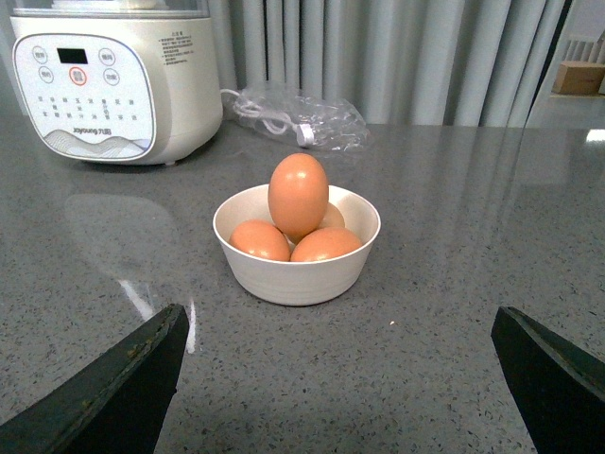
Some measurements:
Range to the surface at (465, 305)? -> The distance from the camera to the surface at (465, 305) is 26.2 cm.
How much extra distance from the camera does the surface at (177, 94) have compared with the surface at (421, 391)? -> From the viewpoint, the surface at (177, 94) is farther than the surface at (421, 391) by approximately 22.2 cm.
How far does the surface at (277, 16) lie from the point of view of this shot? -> The camera is separated from the surface at (277, 16) by 59.1 cm.
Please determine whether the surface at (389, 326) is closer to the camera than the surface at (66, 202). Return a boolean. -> true
